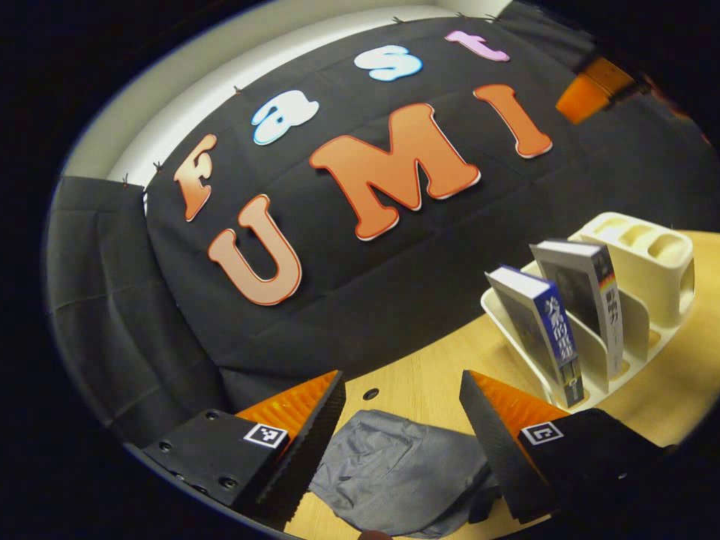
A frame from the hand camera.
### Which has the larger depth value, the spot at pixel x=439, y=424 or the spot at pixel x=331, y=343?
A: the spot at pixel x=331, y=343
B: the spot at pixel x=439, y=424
A

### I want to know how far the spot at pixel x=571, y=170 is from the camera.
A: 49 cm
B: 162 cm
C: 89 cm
A

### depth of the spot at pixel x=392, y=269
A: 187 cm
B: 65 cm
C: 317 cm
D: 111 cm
B

